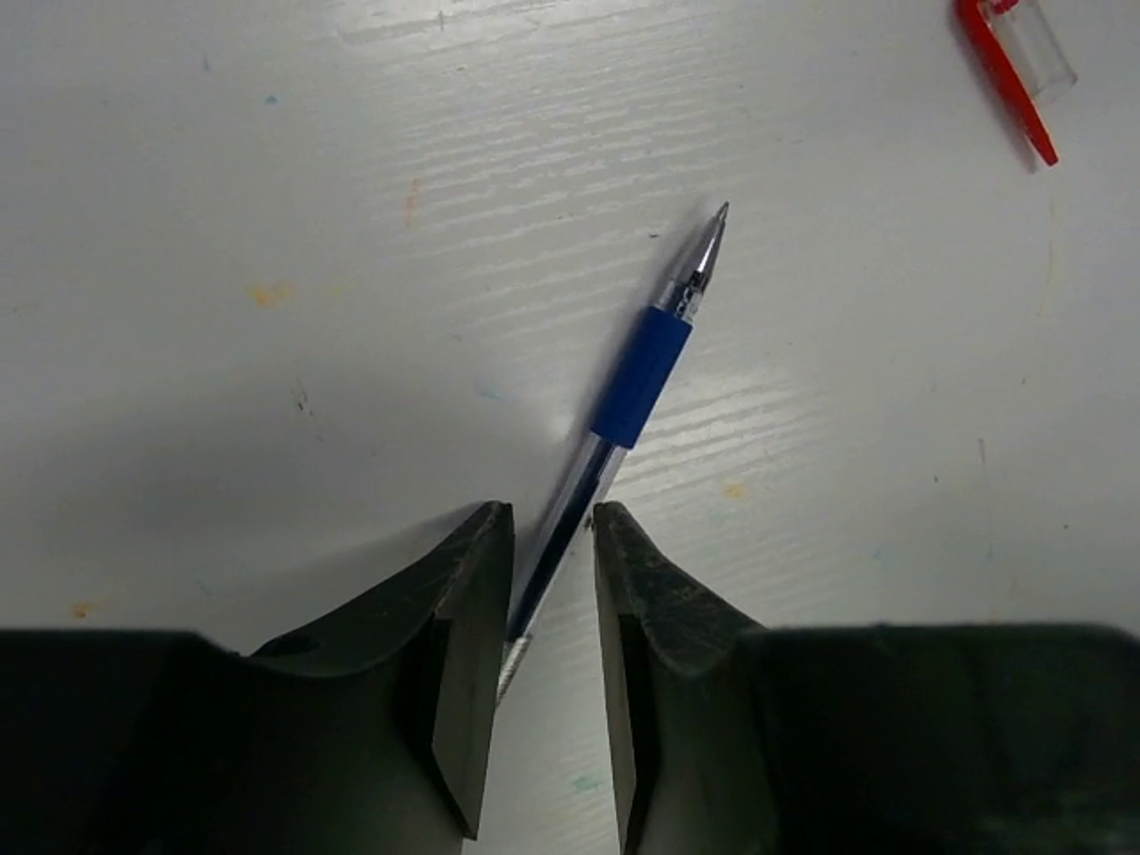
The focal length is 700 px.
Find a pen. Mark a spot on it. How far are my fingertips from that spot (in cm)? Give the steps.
Where the fingertips would meet: pixel (547, 513), depth ≈ 14.9 cm
Pen: pixel (663, 330), depth ≈ 14.5 cm
Forward = object depth - fingertip depth = 14.5 - 14.9 = -0.4 cm
Right of the fingertips ≈ 2.4 cm
Down from the fingertips ≈ -3.8 cm
Distance = √(forward² + right² + down²) = √((-0.4)² + 2.4² + (-3.8)²) = 4.5 cm
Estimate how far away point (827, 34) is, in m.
0.143
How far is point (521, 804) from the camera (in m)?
0.174
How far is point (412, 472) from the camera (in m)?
0.142
